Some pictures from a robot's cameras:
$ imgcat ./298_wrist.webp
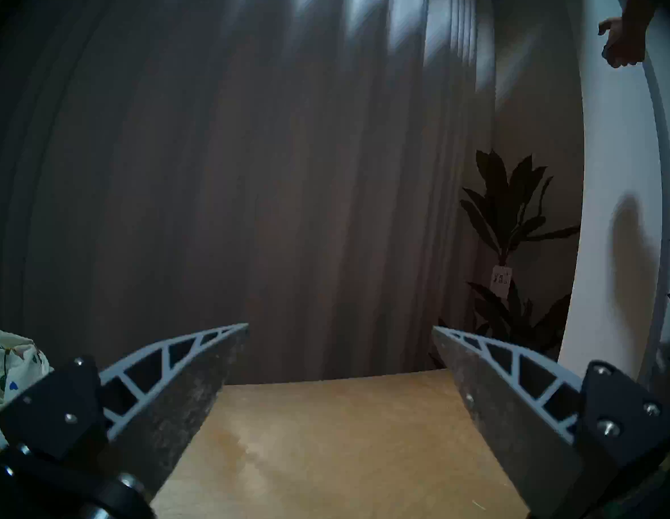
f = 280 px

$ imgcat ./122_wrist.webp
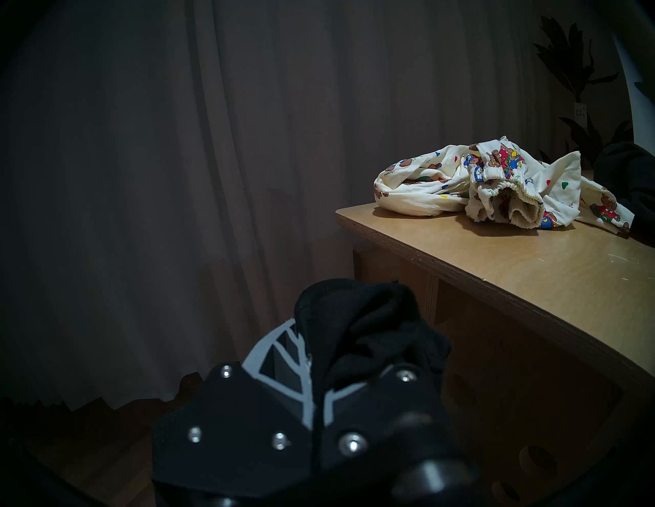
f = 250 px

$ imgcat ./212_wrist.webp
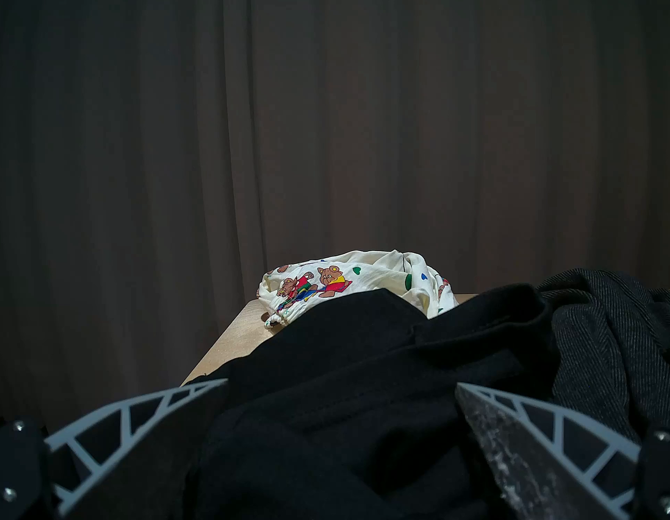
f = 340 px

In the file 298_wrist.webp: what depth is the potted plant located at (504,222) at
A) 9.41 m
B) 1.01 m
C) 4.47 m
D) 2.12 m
B)
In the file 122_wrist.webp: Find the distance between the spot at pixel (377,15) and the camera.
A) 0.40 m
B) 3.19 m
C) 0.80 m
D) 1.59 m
C)
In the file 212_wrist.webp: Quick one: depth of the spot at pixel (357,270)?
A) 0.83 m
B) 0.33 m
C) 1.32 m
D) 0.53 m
B)
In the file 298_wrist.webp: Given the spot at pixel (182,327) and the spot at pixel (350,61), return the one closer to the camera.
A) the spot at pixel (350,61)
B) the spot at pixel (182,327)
B)
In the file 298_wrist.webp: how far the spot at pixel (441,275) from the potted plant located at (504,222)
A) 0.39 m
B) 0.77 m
A)
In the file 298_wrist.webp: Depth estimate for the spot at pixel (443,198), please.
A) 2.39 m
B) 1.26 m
B)
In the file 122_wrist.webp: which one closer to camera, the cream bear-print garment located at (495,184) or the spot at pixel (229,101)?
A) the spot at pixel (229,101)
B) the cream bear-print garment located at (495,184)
B)
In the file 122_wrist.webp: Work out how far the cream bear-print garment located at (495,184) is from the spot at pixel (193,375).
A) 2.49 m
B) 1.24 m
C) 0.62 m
B)
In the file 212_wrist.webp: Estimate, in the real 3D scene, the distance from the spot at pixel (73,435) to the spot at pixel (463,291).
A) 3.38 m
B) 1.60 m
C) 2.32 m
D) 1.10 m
D)
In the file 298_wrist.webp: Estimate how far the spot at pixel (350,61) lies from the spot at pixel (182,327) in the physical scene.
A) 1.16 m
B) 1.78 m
A)
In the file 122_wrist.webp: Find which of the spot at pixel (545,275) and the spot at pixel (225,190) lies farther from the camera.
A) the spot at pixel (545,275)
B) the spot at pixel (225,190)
B)
